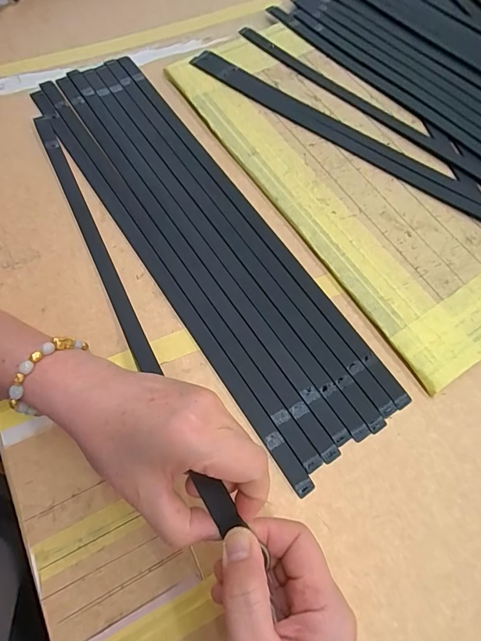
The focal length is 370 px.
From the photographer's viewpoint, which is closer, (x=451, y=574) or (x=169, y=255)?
(x=451, y=574)

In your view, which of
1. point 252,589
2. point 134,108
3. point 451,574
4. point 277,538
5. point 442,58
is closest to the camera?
point 252,589

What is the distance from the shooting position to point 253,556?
7.87 inches

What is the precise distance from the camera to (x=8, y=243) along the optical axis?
0.358 metres

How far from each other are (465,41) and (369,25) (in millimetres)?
130

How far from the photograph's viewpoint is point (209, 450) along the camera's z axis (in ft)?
0.630

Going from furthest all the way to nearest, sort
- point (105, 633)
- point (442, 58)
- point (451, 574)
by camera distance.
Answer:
point (442, 58), point (451, 574), point (105, 633)

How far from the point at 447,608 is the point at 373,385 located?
16.4 centimetres

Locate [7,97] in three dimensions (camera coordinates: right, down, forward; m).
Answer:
(-0.268, -0.258, 0.426)

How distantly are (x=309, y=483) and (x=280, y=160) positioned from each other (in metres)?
0.325

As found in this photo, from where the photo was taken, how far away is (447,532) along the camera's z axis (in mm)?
285

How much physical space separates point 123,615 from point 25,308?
0.834 ft

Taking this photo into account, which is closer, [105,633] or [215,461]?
[215,461]

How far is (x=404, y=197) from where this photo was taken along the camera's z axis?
1.294 feet

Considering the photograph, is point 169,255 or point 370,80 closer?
point 169,255

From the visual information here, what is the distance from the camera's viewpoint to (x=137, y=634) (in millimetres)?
248

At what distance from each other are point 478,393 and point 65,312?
0.375m

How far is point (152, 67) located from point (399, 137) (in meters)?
0.314

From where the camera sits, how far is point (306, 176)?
15.71 inches

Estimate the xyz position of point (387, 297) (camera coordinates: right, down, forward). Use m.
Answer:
(0.139, -0.022, 0.349)

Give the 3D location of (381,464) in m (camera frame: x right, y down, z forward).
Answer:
(0.115, 0.118, 0.301)

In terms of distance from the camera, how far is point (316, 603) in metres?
0.193

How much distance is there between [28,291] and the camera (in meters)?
0.341
